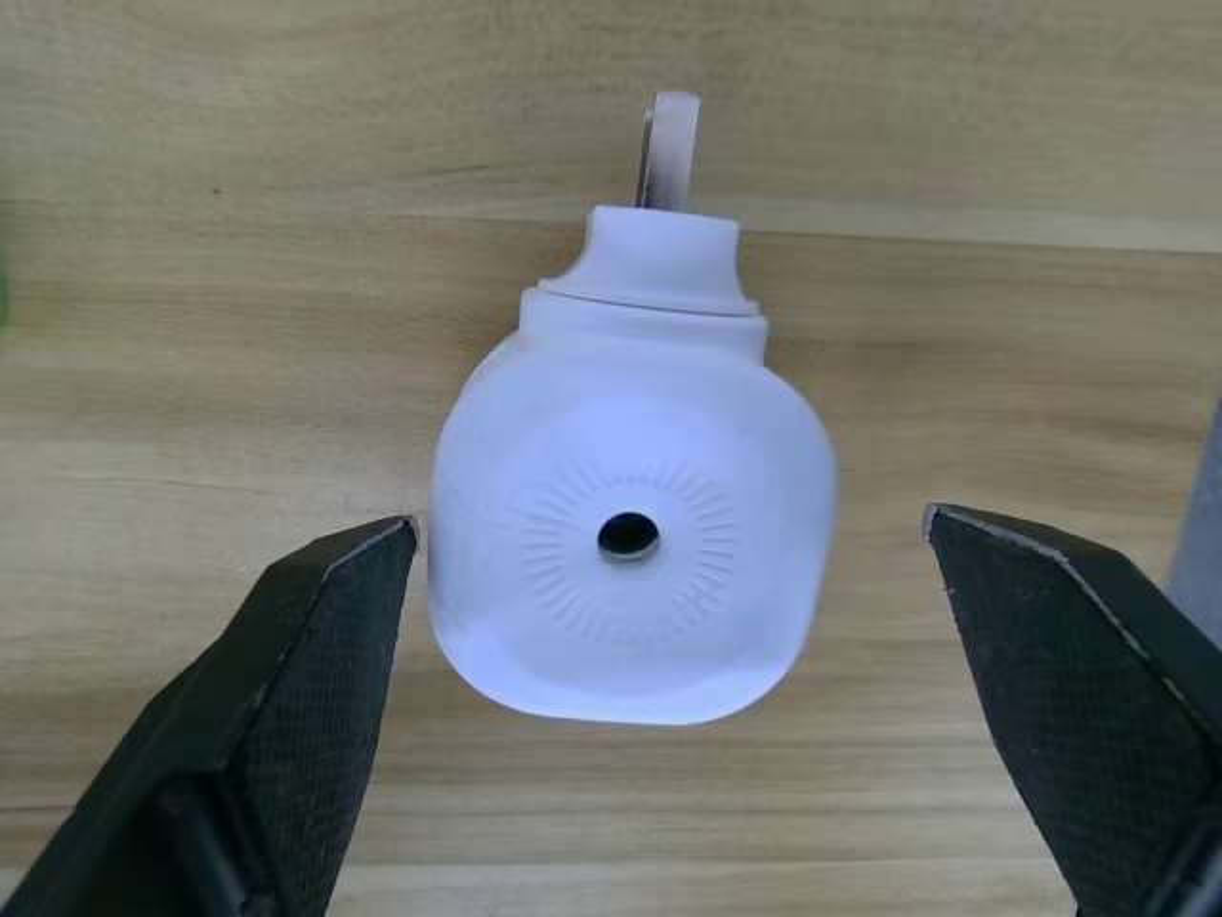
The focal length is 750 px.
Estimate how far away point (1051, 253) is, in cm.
12.5
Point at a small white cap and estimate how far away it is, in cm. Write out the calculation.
Pixel: (646, 258)
Edges: (648, 306), (658, 211)
Size in the image = sqrt((658 - 648)^2 + (306 - 211)^2) = 96 px
Physical size ≈ 1.2 cm
Depth = focal length * physical size / size in the image = 750 * 1.2 / 96 = 9.4 cm
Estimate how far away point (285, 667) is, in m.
0.064
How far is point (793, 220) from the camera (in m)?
0.120
